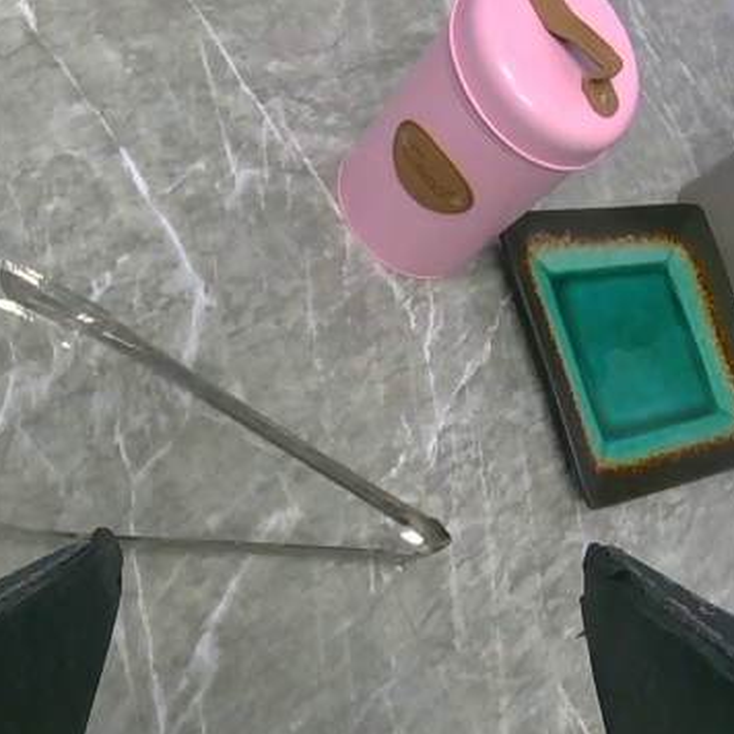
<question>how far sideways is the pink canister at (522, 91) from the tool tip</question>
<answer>right: 6.9 cm</answer>
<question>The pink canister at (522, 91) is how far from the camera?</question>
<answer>38.0 cm</answer>
